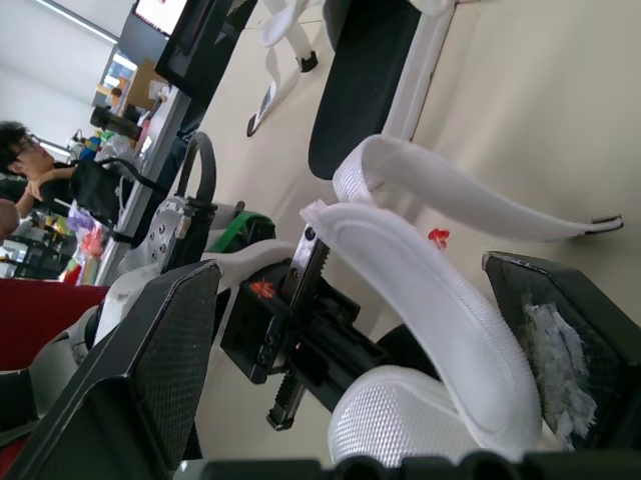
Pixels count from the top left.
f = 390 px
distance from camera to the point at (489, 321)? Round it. 9 centimeters
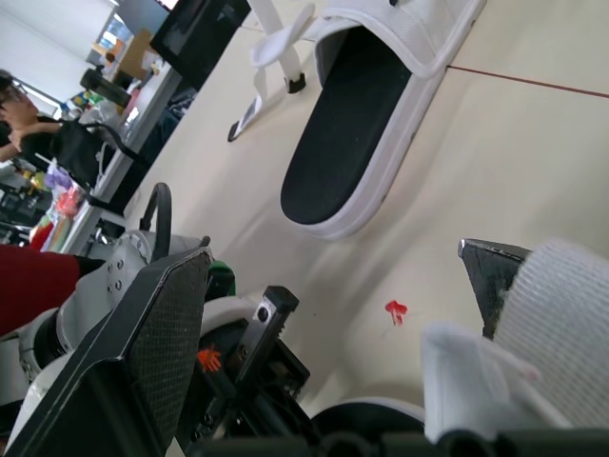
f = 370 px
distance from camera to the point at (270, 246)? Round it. 28 centimeters
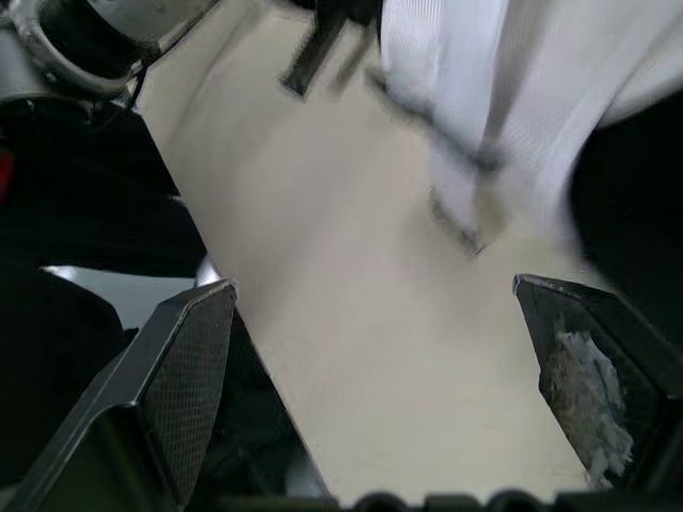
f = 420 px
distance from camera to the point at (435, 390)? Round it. 16 centimeters
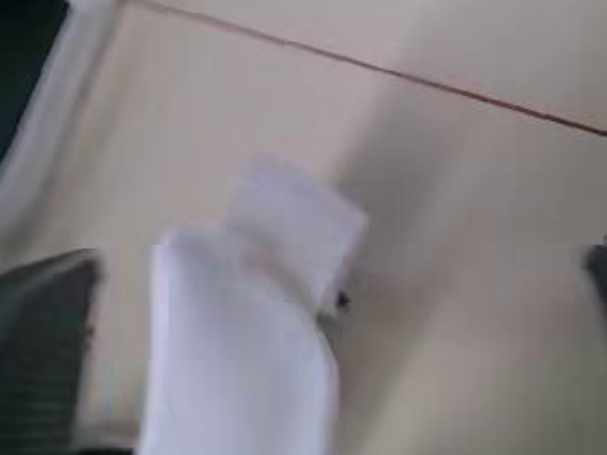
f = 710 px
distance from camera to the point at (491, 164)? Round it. 21 centimeters
